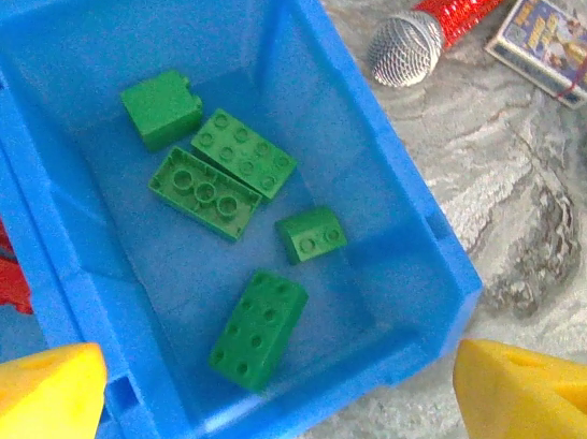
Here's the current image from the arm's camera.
Prompt: Looking at the image, does the toy microphone at (406, 45) sit to the right of the end effector?
Response: yes

Prompt: Looking at the image, does the small printed box at (548, 45) sit to the right of the end effector?
Response: yes

Prompt: In the direction the gripper is pointing, how far off is the toy microphone at (406, 45)? In cm, please.
Response: 23.1

